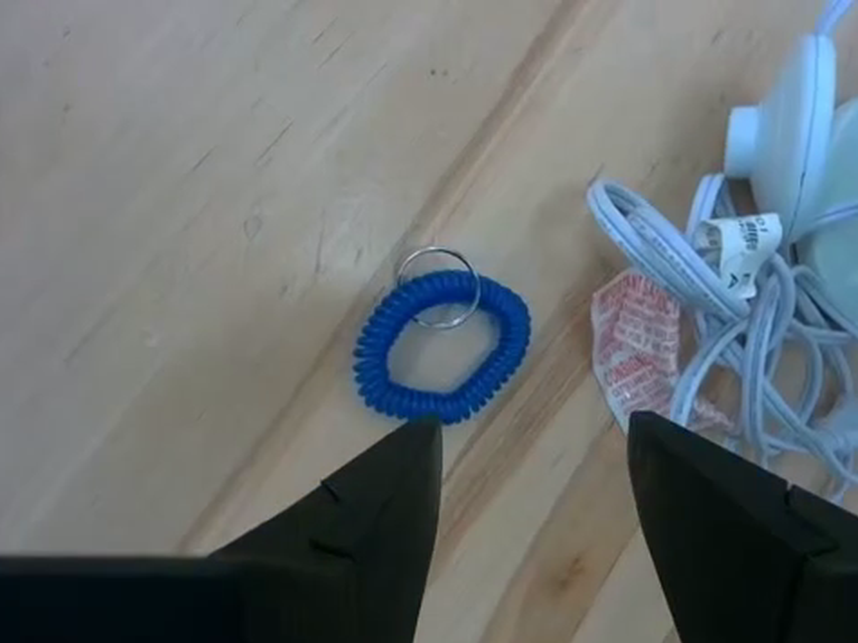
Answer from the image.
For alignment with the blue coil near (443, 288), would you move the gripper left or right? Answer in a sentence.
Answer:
To bring the tool in line with the blue coil, nudge it left.
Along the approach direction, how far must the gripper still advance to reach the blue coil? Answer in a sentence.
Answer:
The gripper's remaining advance to be level with the blue coil is 0.066 m.
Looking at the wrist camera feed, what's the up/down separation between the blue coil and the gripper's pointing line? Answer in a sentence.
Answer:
In the wrist camera image, the vertical offset of the blue coil from the gripper's pointing line is 0.009 m up.
